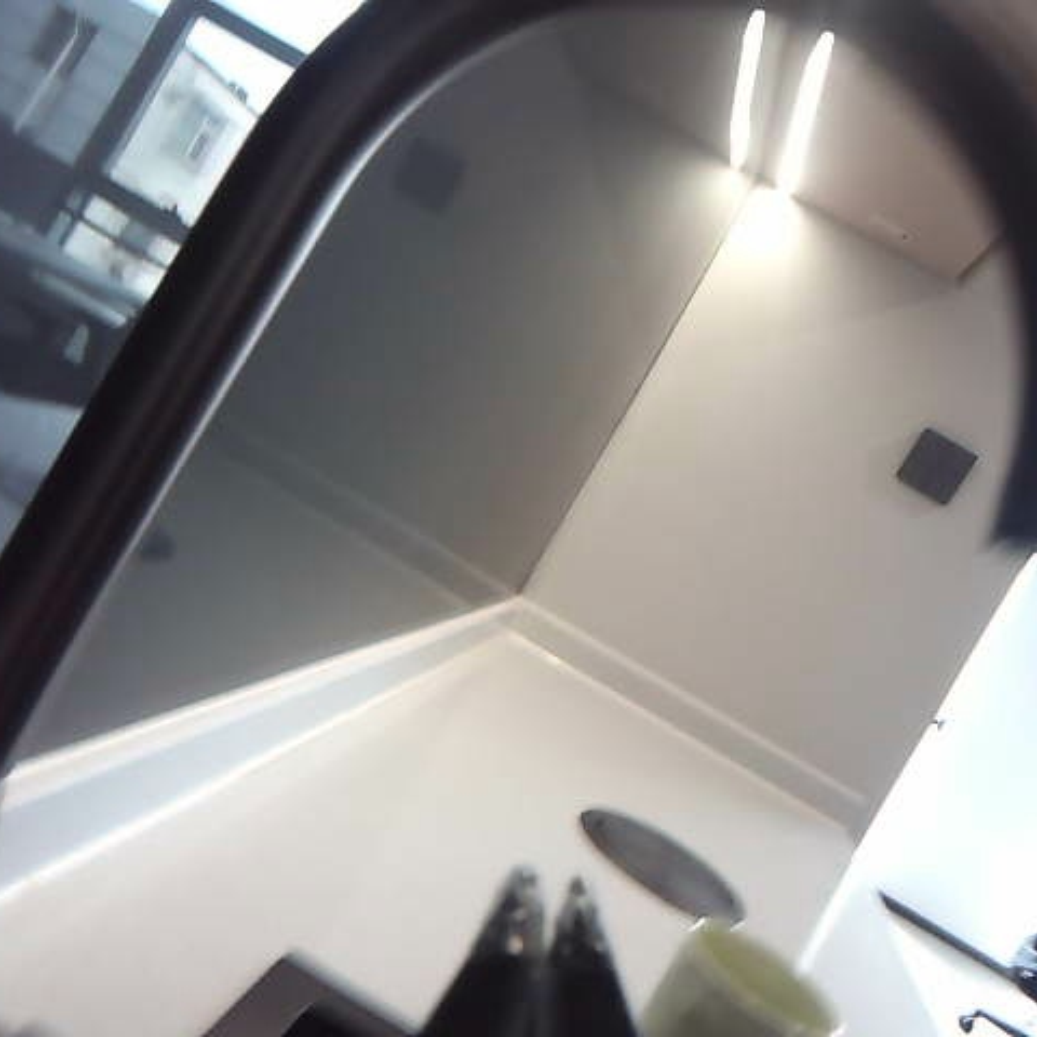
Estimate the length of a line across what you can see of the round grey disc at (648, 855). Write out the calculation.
Real size: about 16.2 cm
Edge pixels: (586, 810), (738, 921)
Size in pixels = sqrt((738 - 586)^2 + (921 - 810)^2) = 188 px
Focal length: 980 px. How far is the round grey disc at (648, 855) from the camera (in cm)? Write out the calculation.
Distance from the camera = focal length * real size / size in pixels = 980 * 16.2 / 188 = 84.4 cm
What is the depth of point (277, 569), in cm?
58.5
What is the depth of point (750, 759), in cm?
138.3
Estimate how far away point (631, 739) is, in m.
1.229
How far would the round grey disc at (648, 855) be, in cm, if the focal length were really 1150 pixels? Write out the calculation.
Distance from the camera = focal length * real size / size in pixels = 1150 * 16.2 / 188 = 99.1 cm
